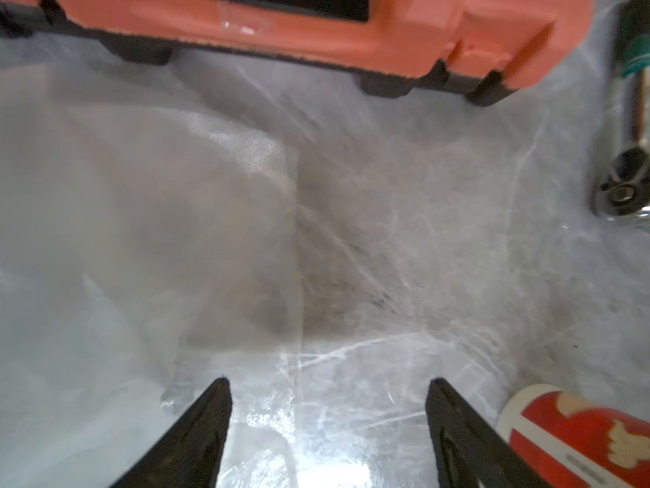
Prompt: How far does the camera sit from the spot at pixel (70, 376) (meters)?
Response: approximately 0.124 meters

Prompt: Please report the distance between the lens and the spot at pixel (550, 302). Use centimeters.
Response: approximately 15.9 centimeters

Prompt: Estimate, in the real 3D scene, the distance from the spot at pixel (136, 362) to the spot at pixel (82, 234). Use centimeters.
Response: approximately 6.1 centimeters

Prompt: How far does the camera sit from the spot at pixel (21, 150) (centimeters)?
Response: approximately 12.7 centimeters

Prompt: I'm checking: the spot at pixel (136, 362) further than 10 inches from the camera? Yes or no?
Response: no

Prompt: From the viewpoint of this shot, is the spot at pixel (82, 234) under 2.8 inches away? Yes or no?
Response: no

